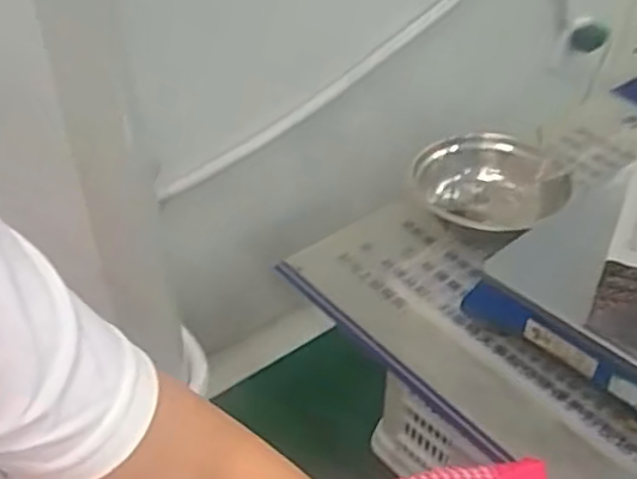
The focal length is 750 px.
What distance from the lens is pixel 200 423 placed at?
1.146ft

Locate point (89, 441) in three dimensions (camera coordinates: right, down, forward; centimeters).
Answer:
(-9.2, 8.1, 29.1)

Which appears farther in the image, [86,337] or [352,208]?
[352,208]

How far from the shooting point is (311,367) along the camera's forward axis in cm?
123.3

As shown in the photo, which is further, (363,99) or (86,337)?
(363,99)

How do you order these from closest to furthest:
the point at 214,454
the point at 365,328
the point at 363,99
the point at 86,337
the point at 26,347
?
the point at 26,347
the point at 86,337
the point at 214,454
the point at 365,328
the point at 363,99

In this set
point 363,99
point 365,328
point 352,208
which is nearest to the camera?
point 365,328

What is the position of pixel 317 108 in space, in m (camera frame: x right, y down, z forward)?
(0.000, -0.188, 1.125)

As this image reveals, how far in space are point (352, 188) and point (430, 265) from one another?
6.67 inches

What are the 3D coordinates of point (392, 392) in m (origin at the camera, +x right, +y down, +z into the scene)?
(0.106, 0.218, 1.045)

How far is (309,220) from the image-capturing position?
40.53 inches

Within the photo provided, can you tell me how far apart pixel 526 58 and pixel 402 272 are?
28.08 inches

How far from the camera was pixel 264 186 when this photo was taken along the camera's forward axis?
40.45 inches

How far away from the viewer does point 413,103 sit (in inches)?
49.88

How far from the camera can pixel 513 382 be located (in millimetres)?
823

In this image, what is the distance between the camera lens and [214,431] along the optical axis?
35.8 centimetres

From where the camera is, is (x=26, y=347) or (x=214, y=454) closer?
(x=26, y=347)

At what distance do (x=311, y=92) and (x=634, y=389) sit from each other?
0.606 metres

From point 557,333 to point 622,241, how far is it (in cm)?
12.0

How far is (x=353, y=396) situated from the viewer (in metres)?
1.205

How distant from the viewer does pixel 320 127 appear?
1113mm

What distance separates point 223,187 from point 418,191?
0.878 ft

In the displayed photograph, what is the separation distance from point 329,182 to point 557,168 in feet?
1.035
